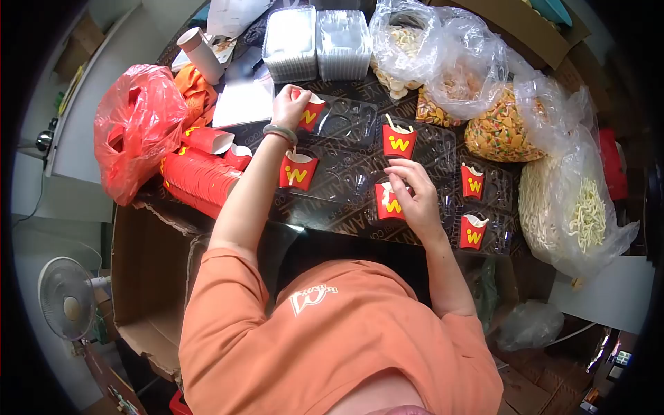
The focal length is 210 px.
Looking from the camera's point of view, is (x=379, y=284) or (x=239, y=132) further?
(x=239, y=132)

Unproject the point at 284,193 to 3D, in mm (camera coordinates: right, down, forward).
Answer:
(-116, -39, 453)

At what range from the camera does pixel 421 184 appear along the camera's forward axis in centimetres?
30.2

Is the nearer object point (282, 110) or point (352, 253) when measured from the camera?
point (282, 110)

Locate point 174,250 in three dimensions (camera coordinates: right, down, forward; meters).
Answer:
(-0.558, 0.132, 0.560)

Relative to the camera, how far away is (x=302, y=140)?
18.23 inches

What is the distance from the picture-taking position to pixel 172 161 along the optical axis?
390 mm

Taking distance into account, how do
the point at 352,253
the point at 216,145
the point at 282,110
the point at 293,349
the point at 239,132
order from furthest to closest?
the point at 352,253
the point at 239,132
the point at 216,145
the point at 282,110
the point at 293,349

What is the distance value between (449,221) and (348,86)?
1.392ft

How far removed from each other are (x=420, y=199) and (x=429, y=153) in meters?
0.227

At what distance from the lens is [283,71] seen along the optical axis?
421mm

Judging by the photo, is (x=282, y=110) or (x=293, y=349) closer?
(x=293, y=349)

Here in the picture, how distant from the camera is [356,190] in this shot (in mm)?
449

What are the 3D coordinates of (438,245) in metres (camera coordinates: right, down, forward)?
(0.164, 0.055, 0.313)

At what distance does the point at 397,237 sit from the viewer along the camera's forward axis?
45.1 cm

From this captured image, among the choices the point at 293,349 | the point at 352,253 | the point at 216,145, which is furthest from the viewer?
the point at 352,253

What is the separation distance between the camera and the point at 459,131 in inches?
18.69

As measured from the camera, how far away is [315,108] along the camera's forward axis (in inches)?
15.58

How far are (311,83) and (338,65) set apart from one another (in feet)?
0.309

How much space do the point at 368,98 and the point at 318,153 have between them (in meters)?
0.197

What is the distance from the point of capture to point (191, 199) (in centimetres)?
41.8

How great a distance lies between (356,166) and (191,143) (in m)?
0.409

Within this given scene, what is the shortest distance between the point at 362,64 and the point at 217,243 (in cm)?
47.9
